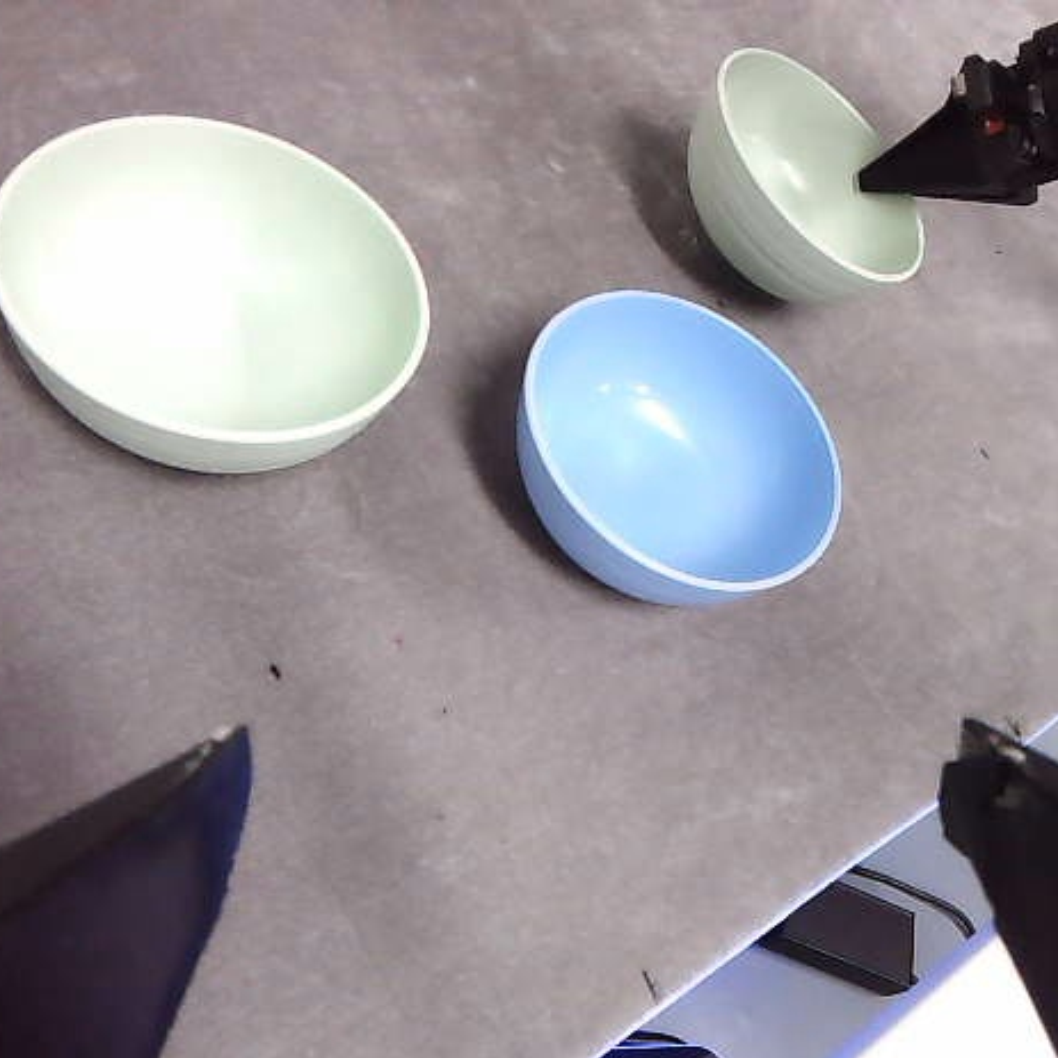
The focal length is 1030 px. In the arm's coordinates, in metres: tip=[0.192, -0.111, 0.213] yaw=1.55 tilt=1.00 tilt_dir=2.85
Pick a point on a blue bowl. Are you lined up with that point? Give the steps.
Blue bowl: at (682, 446)
Spot straight below the gripper: (322, 1030)
Error right in the image ≈ 0.118 m
Error up in the image ≈ 0.239 m
Image right, in the arm's axes = (cos(yaw), sin(yaw)) = (cos(1.55), sin(1.55)) = (0.021, 1.000)
Image up, in the arm's axes = (-sin(yaw), cos(yaw)) = (-1.000, 0.021)
Move = error right · image right + error up · image up = 0.118 · (0.021, 1.000) + 0.239 · (-1.000, 0.021) = (-0.237, 0.123) m
Goal = tip + move = (0.192, -0.111) + (-0.237, 0.123) = (-0.045, 0.012) m
Distance to move = √((-0.237)² + 0.123²) = 0.267 m
Lined up (within 0.02 m)? 0.267 ≥ 0.02, so no
